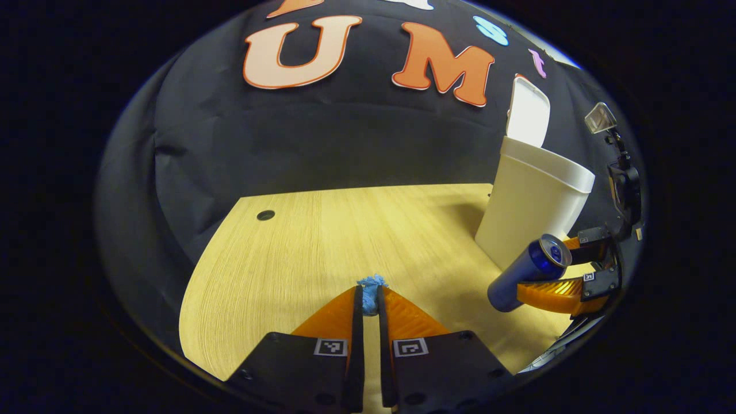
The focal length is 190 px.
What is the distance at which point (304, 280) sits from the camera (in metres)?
0.323

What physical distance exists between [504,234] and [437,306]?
0.234 metres

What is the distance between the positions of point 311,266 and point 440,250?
295 mm

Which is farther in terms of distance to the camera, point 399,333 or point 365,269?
point 365,269

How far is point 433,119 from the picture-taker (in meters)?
0.477

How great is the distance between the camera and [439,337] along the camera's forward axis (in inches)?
2.42

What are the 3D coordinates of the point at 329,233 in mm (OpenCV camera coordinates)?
(-90, 56, 446)

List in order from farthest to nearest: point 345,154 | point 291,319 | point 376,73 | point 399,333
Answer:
point 345,154 → point 376,73 → point 291,319 → point 399,333

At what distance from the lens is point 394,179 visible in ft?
2.004

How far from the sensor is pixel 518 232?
11.29 inches

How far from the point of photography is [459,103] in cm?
44.2

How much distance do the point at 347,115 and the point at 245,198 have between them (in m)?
0.451

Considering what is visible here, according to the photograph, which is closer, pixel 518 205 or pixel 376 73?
pixel 518 205

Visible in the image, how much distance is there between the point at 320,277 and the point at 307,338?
289mm

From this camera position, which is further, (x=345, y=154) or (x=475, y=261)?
(x=345, y=154)

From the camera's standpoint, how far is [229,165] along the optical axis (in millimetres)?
413

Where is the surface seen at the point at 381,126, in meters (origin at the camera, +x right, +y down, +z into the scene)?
(0.043, -0.278, 0.466)

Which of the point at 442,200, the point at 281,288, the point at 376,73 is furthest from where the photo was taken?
the point at 442,200

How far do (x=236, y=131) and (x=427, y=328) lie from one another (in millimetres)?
579

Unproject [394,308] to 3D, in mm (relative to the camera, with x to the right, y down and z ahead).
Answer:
(19, 71, 105)

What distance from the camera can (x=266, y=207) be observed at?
50.9 centimetres

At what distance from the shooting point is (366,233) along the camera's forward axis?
1.484 feet

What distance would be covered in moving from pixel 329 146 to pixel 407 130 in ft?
0.779
